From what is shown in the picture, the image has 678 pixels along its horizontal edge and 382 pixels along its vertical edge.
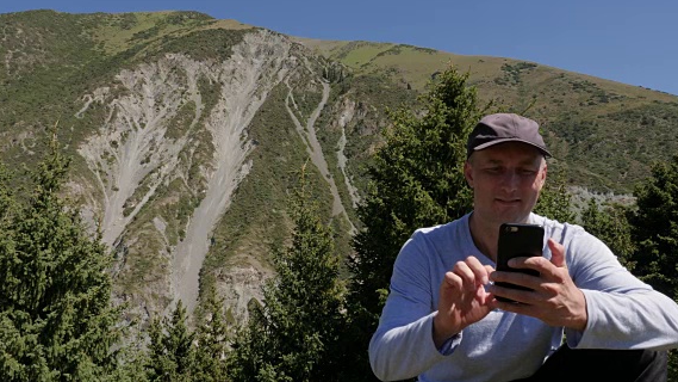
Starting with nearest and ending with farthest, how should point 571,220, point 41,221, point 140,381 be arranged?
point 41,221 < point 140,381 < point 571,220

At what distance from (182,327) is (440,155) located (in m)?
18.0

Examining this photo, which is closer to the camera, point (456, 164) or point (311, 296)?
point (456, 164)

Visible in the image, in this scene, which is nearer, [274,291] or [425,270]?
[425,270]

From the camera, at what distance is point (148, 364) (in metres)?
21.1

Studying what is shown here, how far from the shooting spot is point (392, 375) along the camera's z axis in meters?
2.11

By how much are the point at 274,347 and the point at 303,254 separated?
10.6 ft

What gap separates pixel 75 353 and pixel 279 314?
6084 mm

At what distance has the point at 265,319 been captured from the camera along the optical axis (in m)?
15.7

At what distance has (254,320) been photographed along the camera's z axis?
16.5m

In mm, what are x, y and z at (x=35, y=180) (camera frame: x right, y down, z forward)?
(-6947, -234, 10361)

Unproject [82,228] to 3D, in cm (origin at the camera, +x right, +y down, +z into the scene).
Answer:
(-621, 91, 1100)

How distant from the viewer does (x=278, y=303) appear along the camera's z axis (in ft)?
49.5

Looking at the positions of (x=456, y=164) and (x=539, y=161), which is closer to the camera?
(x=539, y=161)

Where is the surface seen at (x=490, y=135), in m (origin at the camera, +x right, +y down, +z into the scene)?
(0.77, -0.28, 2.30)

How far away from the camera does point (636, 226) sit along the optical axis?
27757 mm

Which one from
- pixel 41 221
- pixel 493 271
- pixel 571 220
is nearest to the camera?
pixel 493 271

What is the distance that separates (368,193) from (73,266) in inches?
370

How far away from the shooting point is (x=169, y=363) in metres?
21.1

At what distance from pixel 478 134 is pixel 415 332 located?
1086 mm

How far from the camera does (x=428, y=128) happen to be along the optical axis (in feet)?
41.9

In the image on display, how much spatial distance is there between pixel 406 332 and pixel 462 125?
36.9ft

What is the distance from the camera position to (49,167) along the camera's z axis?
34.5ft
